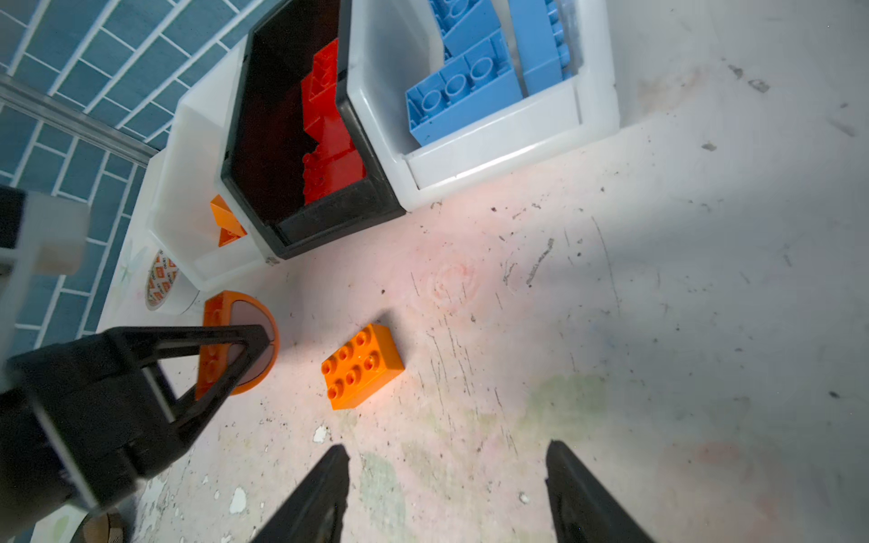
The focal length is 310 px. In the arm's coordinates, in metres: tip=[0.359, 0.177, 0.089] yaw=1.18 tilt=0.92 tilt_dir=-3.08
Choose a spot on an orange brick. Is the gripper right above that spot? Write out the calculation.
Orange brick: at (363, 364)
Where the gripper would land: (514, 432)
Offset right in the picture ≈ -0.085 m
Offset up in the picture ≈ 0.032 m
Picture right, in the arm's axes = (cos(yaw), sin(yaw)) = (cos(1.18), sin(1.18)) = (0.381, 0.925)
Picture up, in the arm's axes = (-sin(yaw), cos(yaw)) = (-0.925, 0.381)
Move = offset right × picture right + offset up × picture up = -0.085 × (0.381, 0.925) + 0.032 × (-0.925, 0.381) = (-0.062, -0.066) m
Target = tip + move = (0.359, 0.177) + (-0.062, -0.066) = (0.297, 0.111) m
Length of the move = √((-0.062)² + (-0.066)²) = 0.091 m
Lined up (within 0.02 m)? 0.091 ≥ 0.02, so no
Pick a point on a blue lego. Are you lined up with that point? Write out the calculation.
Blue lego: at (463, 93)
Where the gripper would land: (514, 432)
Offset right in the picture ≈ -0.003 m
Offset up in the picture ≈ 0.168 m
Picture right, in the arm's axes = (cos(yaw), sin(yaw)) = (cos(1.18), sin(1.18)) = (0.381, 0.925)
Picture up, in the arm's axes = (-sin(yaw), cos(yaw)) = (-0.925, 0.381)
Move = offset right × picture right + offset up × picture up = -0.003 × (0.381, 0.925) + 0.168 × (-0.925, 0.381) = (-0.157, 0.061) m
Target = tip + move = (0.359, 0.177) + (-0.157, 0.061) = (0.202, 0.238) m
Length of the move = √((-0.157)² + 0.061²) = 0.168 m
Lined up (within 0.02 m)? 0.168 ≥ 0.02, so no
